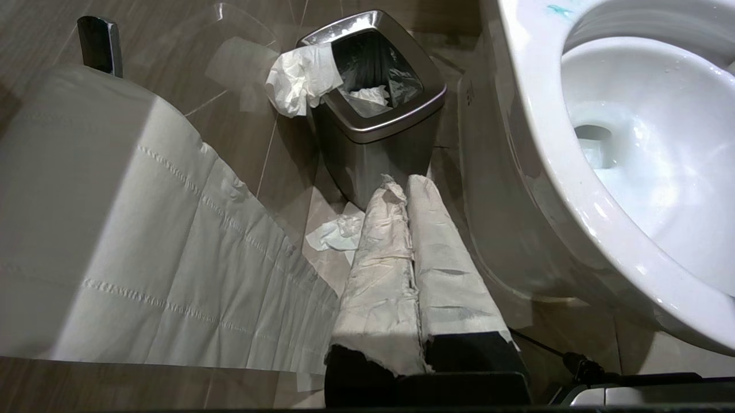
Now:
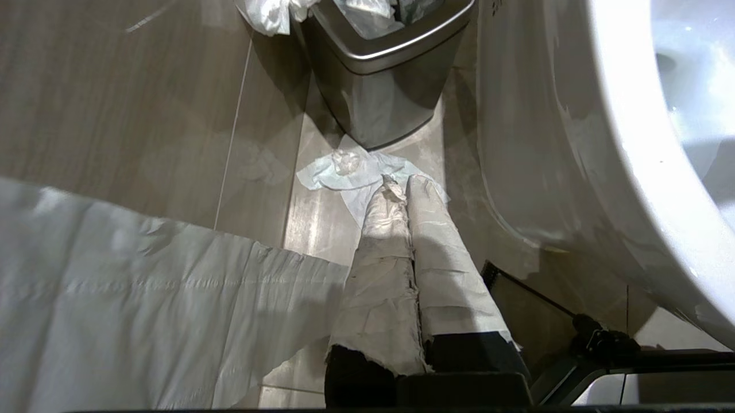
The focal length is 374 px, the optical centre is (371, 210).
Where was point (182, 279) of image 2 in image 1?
[245, 233]
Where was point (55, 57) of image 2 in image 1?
hidden
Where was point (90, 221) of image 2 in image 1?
[215, 167]
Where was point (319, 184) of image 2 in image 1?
[326, 246]
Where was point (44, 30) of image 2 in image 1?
[162, 97]
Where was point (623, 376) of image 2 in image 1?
[604, 390]
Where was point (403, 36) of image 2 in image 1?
[392, 115]
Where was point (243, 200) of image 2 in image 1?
hidden
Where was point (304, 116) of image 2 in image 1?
[313, 188]
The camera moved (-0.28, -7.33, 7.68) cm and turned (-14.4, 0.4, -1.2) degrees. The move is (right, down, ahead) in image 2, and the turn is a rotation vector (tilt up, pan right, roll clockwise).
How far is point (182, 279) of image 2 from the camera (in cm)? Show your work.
Match in image 1: (245, 233)
Lens distortion: small
With the camera's turn undone = (245, 233) rotated by (14.4, -0.4, 1.2) degrees = (240, 135)
Disparity in y = 135 - 279 = -144 px
Pixels from centre = 135 - 210 = -75 px
Depth = (focal length * move down - pixels from centre * move ahead) / disparity = (374 * (-7.33) - (-75) * 7.68) / (-144) = (-2741.42 - (-576)) / (-144) = -2165.42 / (-144) = 15.0 cm
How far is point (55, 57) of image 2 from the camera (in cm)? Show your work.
Match in image 1: hidden, so can't triangulate
Estimated depth: about 18.9 cm
